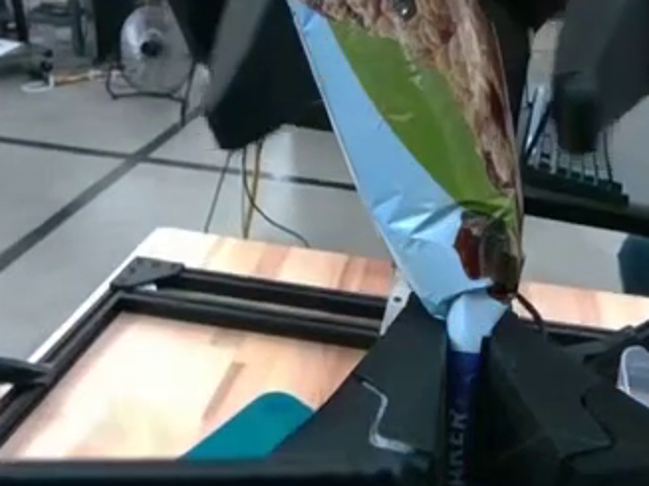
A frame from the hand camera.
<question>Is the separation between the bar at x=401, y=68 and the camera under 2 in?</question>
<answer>no</answer>
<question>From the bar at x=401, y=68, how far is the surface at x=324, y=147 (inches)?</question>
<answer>129.4 in or so.</answer>
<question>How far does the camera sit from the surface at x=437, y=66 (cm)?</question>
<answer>About 8.5 cm from the camera.</answer>
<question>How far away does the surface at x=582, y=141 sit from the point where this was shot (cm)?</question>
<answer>That's 9.1 cm.</answer>
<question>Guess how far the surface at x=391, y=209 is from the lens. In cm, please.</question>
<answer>Maybe 9.1 cm.</answer>
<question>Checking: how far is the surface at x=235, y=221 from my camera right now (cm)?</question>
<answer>Looks like 265.4 cm.</answer>
